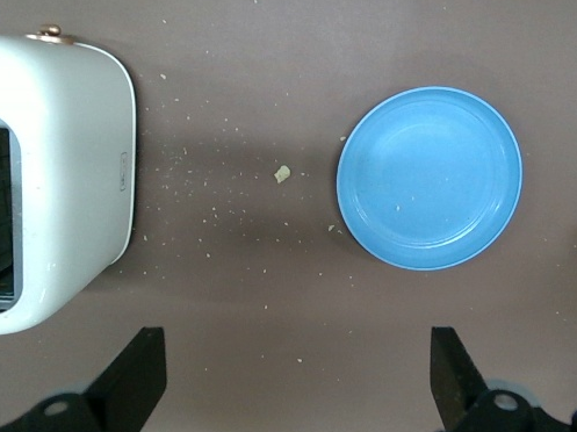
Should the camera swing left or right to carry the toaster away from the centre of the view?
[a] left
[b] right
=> [b] right
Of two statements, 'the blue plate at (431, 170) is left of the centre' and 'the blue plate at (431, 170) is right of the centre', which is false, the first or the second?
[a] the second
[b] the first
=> [b] the first
